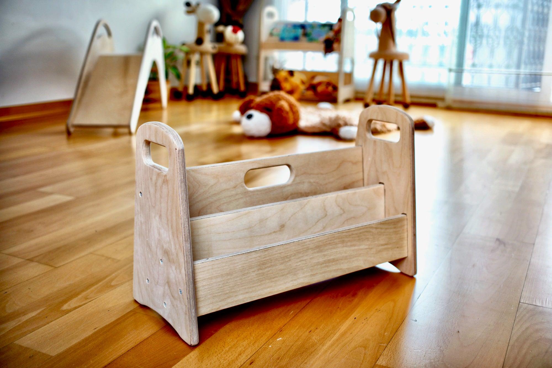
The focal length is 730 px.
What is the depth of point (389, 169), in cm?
130.9
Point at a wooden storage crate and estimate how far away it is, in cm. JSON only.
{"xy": [268, 221], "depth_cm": 125.8}
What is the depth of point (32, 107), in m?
2.448
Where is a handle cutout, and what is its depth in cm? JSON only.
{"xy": [267, 177], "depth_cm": 170.6}
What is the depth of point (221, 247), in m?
1.223
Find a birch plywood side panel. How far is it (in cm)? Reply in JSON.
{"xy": [162, 232], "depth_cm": 115.9}
